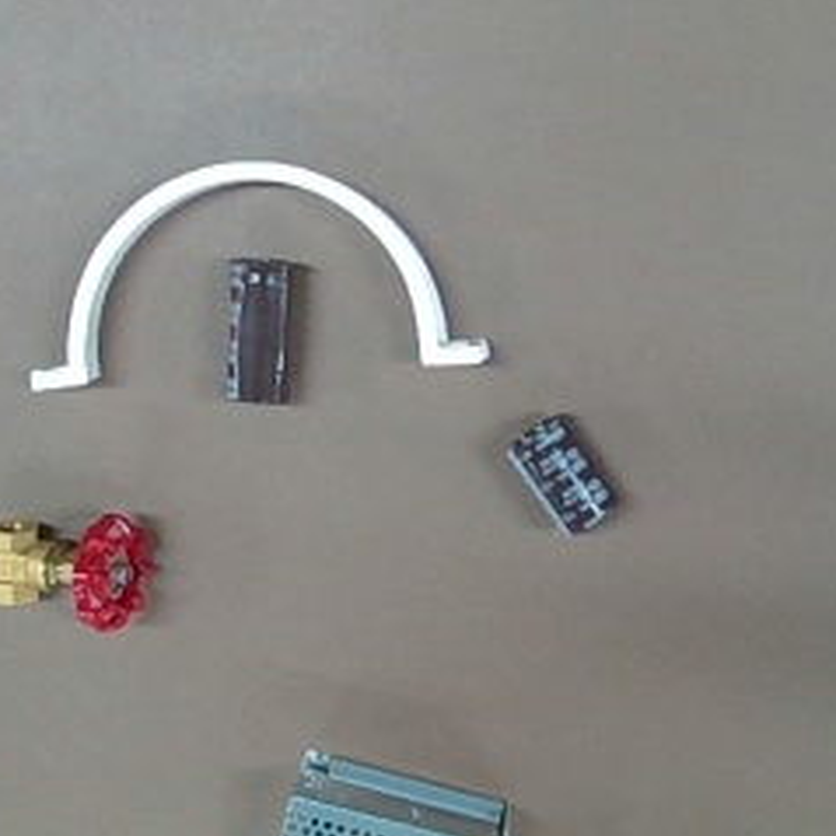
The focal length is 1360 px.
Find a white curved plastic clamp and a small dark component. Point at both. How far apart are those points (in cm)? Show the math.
White curved plastic clamp: pixel (445, 355), depth ≈ 57.8 cm
Small dark component: pixel (554, 459), depth ≈ 57.9 cm
Difference in the image plane ≈ 6.4 cm
Depth difference = 57.9 - 57.8 = 0.1 cm
Distance = √(difference in the image plane² + depth difference²) = √(6.4² + 0.1²) = 6.4 cm
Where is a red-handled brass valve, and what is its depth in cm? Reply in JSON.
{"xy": [103, 571], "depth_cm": 58.8}
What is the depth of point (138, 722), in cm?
64.0
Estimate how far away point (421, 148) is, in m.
0.590
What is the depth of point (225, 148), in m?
0.595
